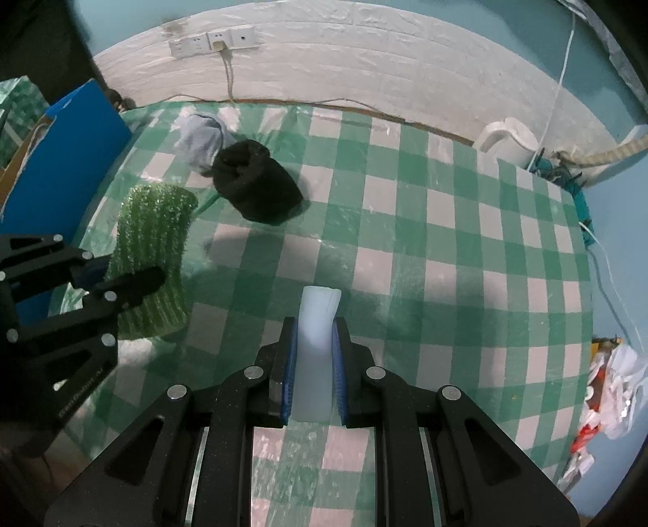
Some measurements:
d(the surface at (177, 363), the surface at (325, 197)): 0.181 m
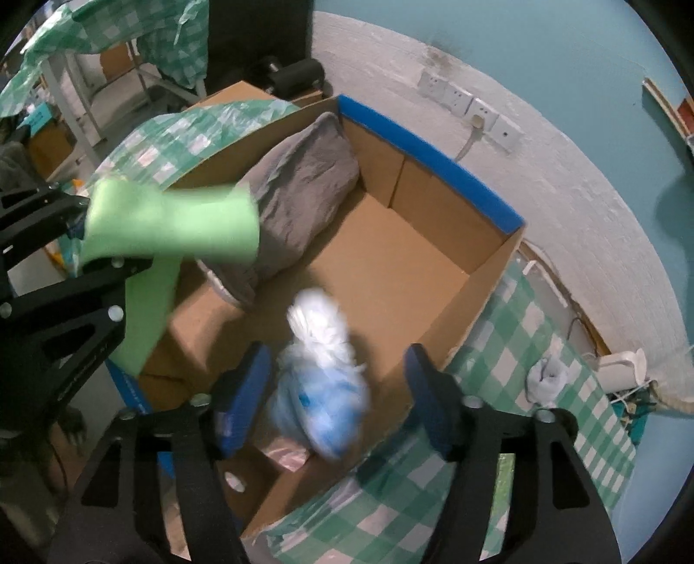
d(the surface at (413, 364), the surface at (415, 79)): 0.839 m
